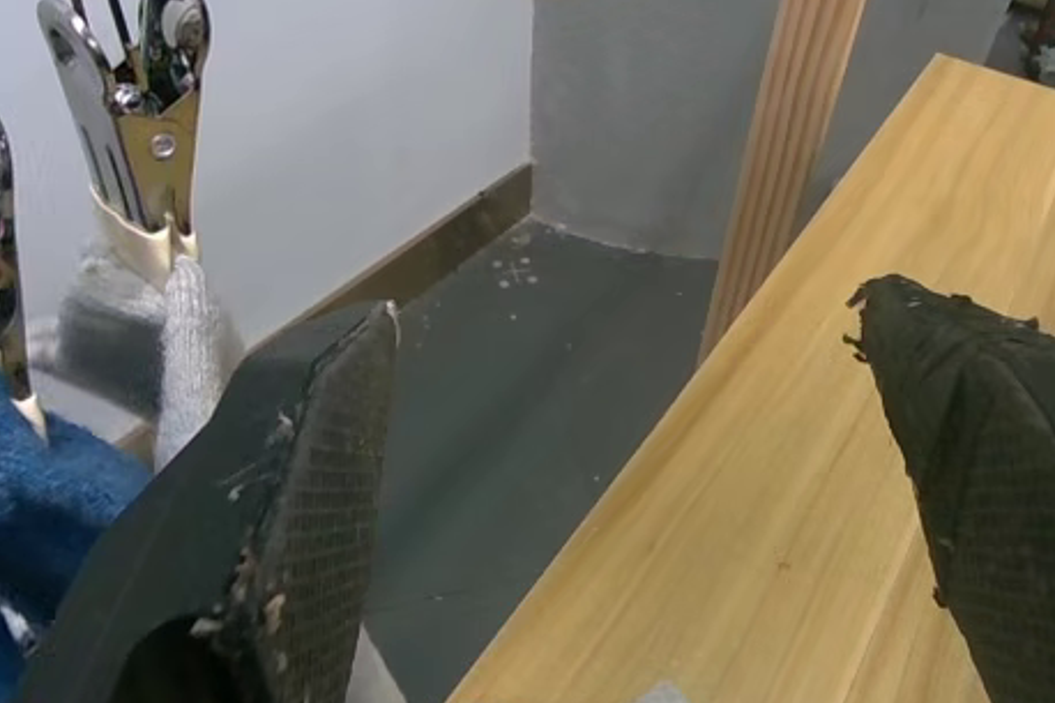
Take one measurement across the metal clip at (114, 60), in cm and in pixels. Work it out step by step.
Actual size ≈ 2.9 cm
Opposite edges: (61, 77), (211, 31)
Size in the image = √((211 - 61)² + (77 - 31)²) = 157 px
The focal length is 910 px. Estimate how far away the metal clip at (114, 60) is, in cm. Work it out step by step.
Depth = focal length × actual size / size in the image = 910 × 2.9 / 157 = 16.8 cm
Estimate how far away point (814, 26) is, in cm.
50.6
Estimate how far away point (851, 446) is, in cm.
35.0
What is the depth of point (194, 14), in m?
0.169
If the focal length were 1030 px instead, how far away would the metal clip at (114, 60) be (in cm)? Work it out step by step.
Depth = focal length × actual size / size in the image = 1030 × 2.9 / 157 = 19.0 cm
